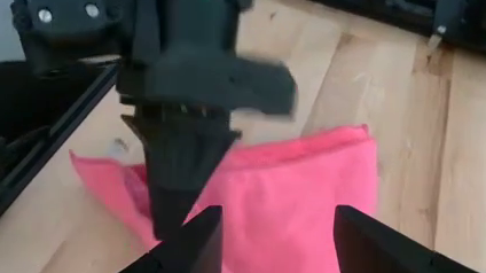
the pink towel at (280, 217) forward separation from the fingertips along the gripper's axis (centimeters): 17
